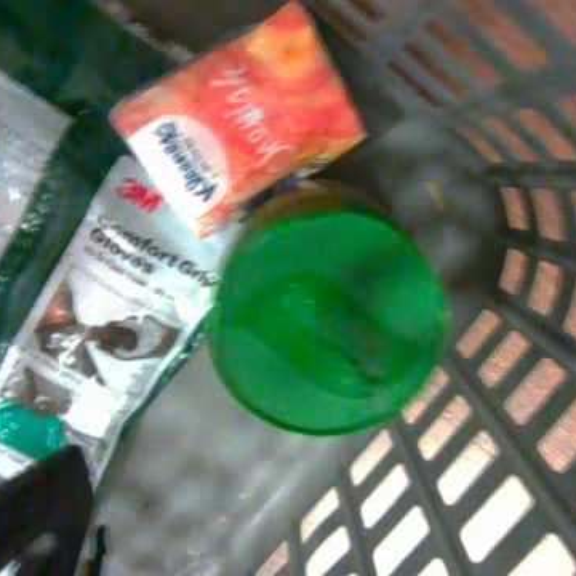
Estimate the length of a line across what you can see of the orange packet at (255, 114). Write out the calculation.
True span ≈ 6.6 cm
Edges: (151, 176), (334, 69)
Apparent span = √((334 − 151)² + (176 − 69)²) = 212 px
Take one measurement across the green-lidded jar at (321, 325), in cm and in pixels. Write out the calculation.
True span ≈ 6.8 cm
Edges: (260, 417), (391, 221)
Apparent span = √((391 − 260)² + (417 − 221)²) = 236 px
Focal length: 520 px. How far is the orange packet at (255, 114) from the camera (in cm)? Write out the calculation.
Distance = focal length × true span ÷ apparent span = 520 × 6.6 ÷ 212 = 16.2 cm
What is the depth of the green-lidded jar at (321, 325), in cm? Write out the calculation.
Distance = focal length × true span ÷ apparent span = 520 × 6.8 ÷ 236 = 15.0 cm
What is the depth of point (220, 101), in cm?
15.8
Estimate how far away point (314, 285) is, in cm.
14.5
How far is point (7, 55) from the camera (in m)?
0.173
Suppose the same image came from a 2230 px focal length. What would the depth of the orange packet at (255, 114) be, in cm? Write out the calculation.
Distance = focal length × true span ÷ apparent span = 2230 × 6.6 ÷ 212 = 69.4 cm
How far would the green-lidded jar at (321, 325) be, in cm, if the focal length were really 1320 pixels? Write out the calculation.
Distance = focal length × true span ÷ apparent span = 1320 × 6.8 ÷ 236 = 38.0 cm
